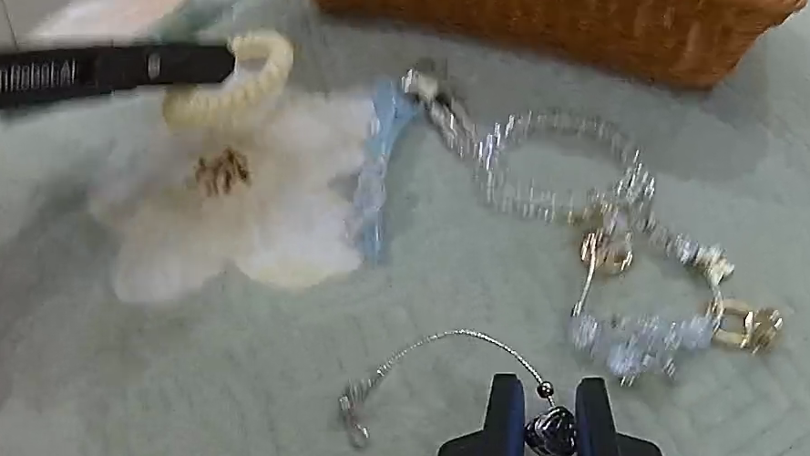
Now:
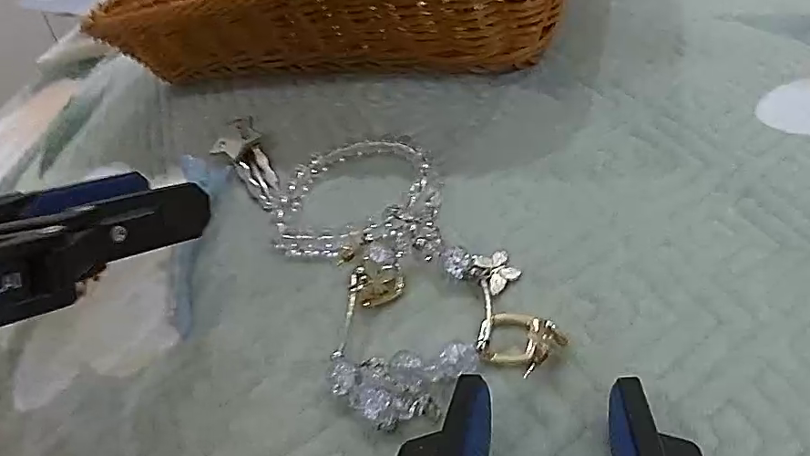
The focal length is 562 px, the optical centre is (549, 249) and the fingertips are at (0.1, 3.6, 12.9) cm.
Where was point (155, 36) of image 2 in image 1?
out of view
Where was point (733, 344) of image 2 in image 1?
out of view
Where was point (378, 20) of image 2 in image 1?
[590, 10]
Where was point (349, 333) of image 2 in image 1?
[585, 292]
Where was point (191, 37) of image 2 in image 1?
out of view
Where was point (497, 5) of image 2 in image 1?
[710, 30]
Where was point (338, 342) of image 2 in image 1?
[570, 298]
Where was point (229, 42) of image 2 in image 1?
out of view
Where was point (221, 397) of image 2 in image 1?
[422, 329]
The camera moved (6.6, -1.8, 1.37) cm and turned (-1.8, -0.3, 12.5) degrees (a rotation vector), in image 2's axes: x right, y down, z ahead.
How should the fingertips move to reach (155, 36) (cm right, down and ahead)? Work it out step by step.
Match in image 1: out of view, so can't triangulate
Depth by eye ≈ 21.5 cm
Right of the camera ≈ -19.8 cm
Down from the camera ≈ -10.7 cm
Offset = (right, down, depth) - fingertips = (-19.8, -10.7, 21.5) - (0.1, 3.6, 12.9) = (-19.9, -14.3, 8.6) cm
Is that point where the fingertips would close? no
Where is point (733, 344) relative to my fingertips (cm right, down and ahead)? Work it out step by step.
Match in image 1: out of view, so can't triangulate
Depth by eye ≈ 13.8 cm
Right of the camera ≈ 4.7 cm
Down from the camera ≈ 2.4 cm
Offset = (right, down, depth) - fingertips = (4.7, 2.4, 13.8) - (0.1, 3.6, 12.9) = (4.6, -1.2, 0.9) cm
Is that point where the fingertips would close? maybe
